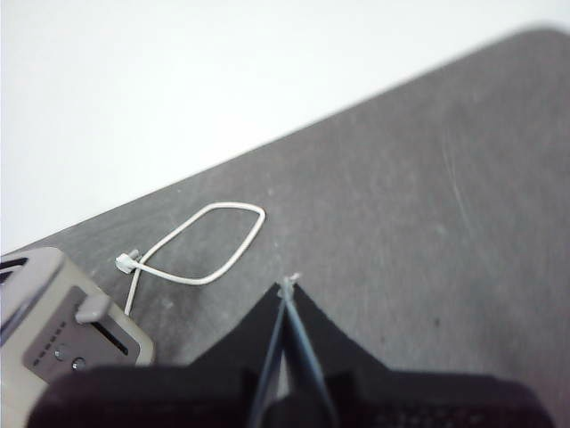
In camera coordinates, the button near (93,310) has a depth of 371 millimeters.
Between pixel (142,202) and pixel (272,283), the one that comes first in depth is pixel (272,283).
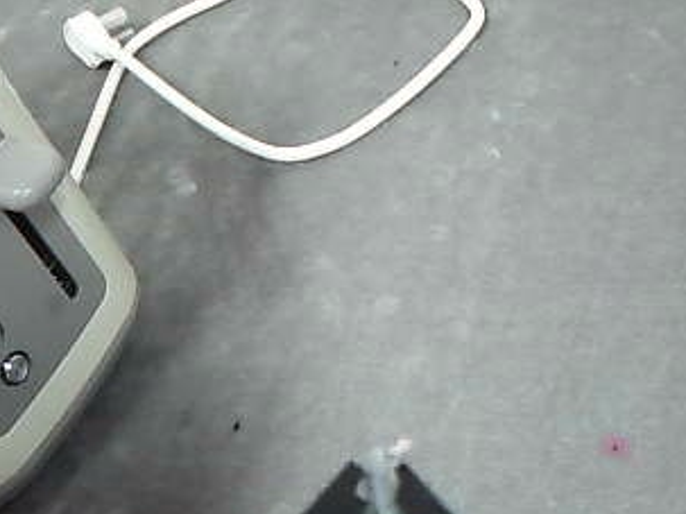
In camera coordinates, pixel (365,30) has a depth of 601 millimeters.
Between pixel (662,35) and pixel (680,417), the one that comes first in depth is pixel (680,417).
